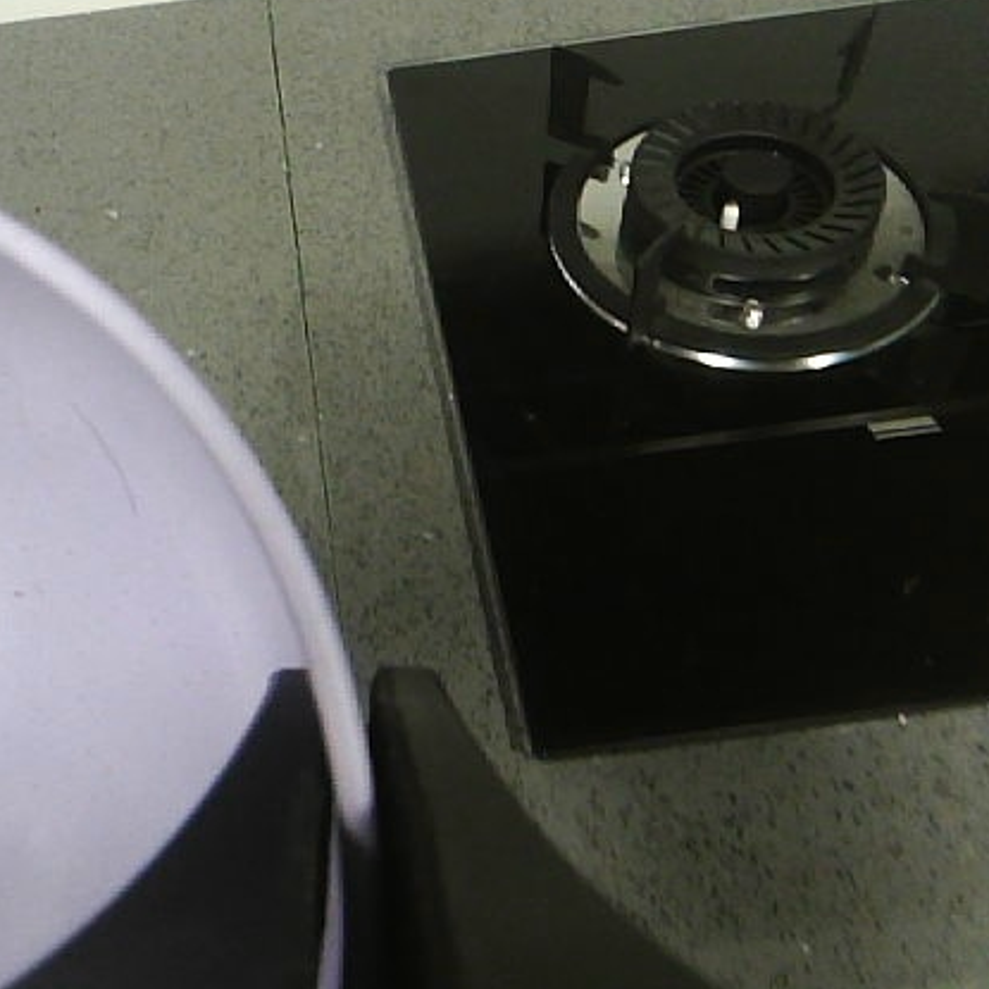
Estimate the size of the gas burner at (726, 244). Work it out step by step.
Physical size ≈ 16.2 cm
Opposite edges: (568, 278), (917, 204)
Size in the image = sqrt((917 - 568)^2 + (278 - 204)^2) = 357 px
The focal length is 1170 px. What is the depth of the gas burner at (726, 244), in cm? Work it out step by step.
Depth = focal length * physical size / size in the image = 1170 * 16.2 / 357 = 53.1 cm
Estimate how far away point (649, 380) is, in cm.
48.8
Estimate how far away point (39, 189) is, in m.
0.604
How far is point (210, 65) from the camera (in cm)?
65.9
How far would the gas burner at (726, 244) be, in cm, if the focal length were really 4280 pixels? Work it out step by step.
Depth = focal length * physical size / size in the image = 4280 * 16.2 / 357 = 194.2 cm
